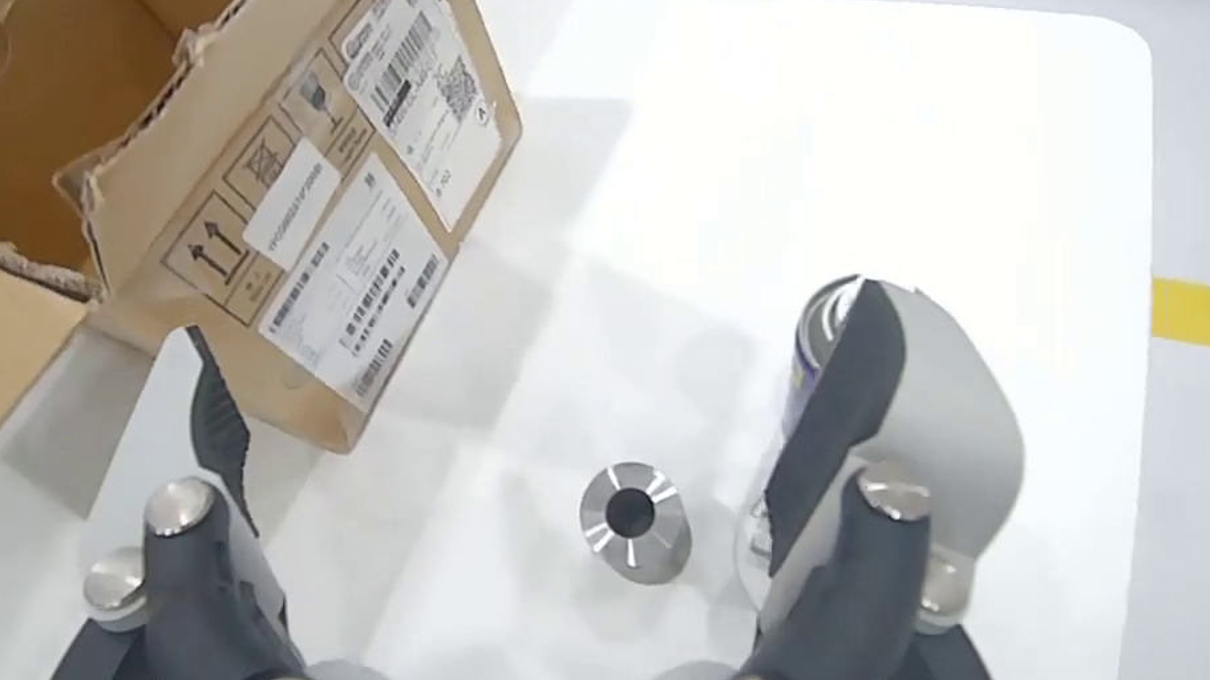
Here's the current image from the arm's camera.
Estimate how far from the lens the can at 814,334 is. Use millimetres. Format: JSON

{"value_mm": 206}

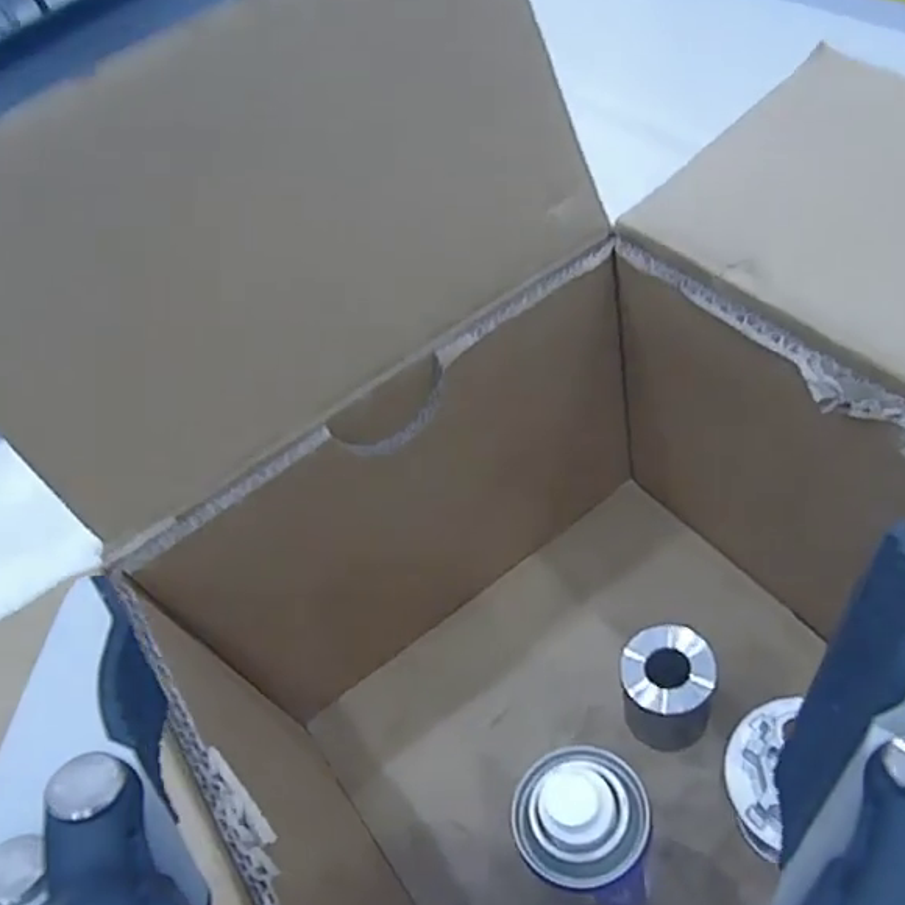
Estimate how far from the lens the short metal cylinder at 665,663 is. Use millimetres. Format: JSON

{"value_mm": 308}

